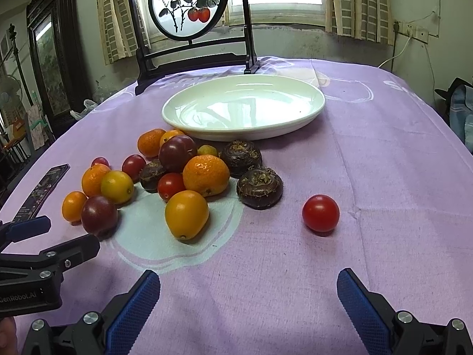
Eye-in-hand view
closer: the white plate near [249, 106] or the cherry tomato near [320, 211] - the cherry tomato
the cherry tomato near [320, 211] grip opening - 3.0cm
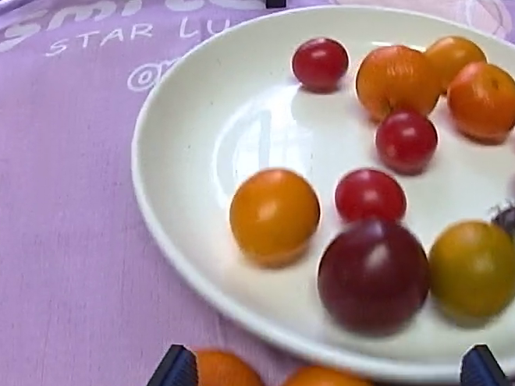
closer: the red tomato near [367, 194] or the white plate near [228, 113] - the red tomato
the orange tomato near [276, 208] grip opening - 3.4cm
